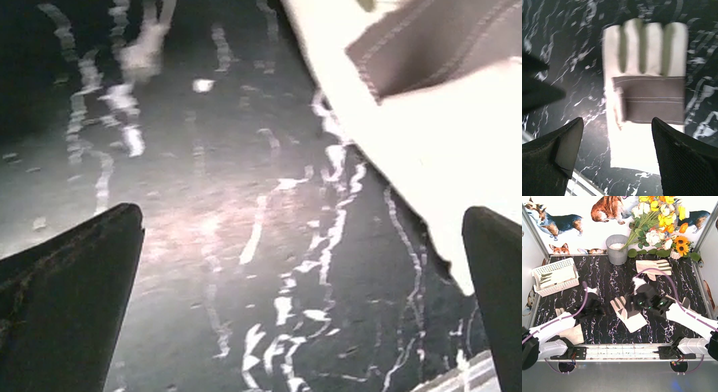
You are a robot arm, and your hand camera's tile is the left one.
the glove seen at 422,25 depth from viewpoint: 8.8 inches
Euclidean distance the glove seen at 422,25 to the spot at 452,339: 7.5 inches
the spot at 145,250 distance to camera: 8.3 inches
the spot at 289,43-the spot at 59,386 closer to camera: the spot at 59,386
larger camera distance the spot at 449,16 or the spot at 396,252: the spot at 396,252
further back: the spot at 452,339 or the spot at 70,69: the spot at 452,339
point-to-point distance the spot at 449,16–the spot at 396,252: 4.8 inches
